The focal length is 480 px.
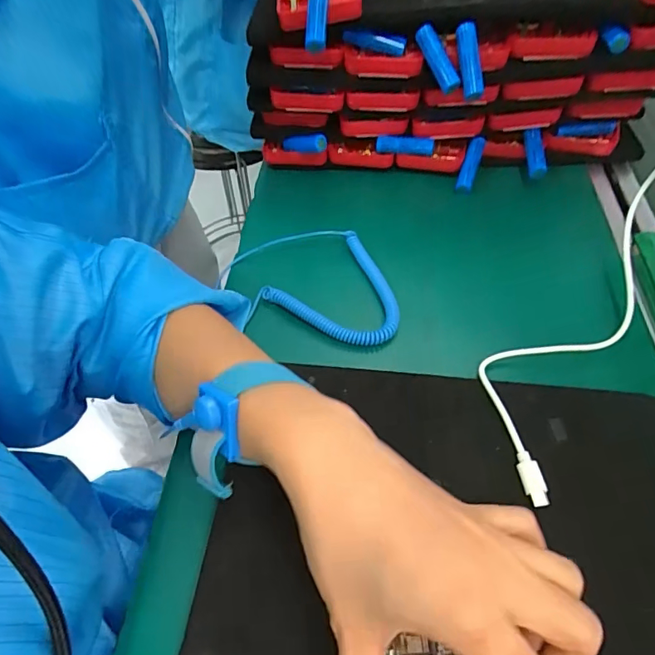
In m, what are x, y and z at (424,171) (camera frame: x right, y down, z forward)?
(0.089, -0.143, 0.445)

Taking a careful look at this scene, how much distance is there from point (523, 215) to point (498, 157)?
0.208 feet

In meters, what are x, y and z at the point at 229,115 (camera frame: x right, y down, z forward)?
(-0.176, -0.379, 0.865)

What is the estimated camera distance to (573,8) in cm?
37.4

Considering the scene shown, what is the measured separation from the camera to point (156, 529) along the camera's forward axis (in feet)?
0.874

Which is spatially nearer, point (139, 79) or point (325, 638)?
point (325, 638)

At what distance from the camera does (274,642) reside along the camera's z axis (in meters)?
0.220

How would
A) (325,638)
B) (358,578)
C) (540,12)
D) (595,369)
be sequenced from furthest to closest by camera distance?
(540,12)
(595,369)
(325,638)
(358,578)

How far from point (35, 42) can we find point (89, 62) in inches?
1.37

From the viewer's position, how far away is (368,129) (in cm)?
43.6

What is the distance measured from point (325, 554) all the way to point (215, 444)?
7.5 cm

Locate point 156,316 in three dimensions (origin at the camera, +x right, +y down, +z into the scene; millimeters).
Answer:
(-95, -6, 263)

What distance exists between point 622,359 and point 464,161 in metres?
0.220

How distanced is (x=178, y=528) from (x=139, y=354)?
10.0 centimetres

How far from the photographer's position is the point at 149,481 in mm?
427

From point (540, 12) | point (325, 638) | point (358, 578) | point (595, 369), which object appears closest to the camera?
point (358, 578)

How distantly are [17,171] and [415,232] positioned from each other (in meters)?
0.318

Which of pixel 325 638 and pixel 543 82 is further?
pixel 543 82

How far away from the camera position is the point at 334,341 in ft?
1.096

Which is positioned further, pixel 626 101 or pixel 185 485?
pixel 626 101

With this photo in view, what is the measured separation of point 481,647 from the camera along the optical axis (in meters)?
0.157

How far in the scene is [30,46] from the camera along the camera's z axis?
0.336 m

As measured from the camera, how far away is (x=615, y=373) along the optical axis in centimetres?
31.8
